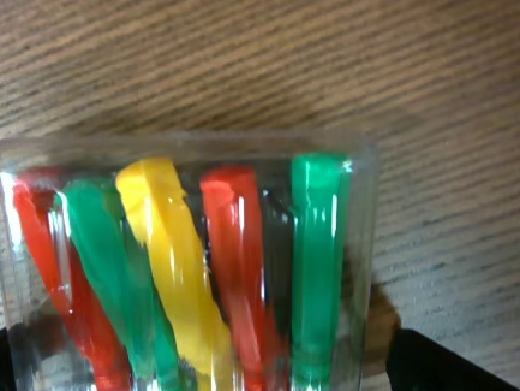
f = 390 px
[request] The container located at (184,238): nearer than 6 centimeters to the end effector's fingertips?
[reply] Yes
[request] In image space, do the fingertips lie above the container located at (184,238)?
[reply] No
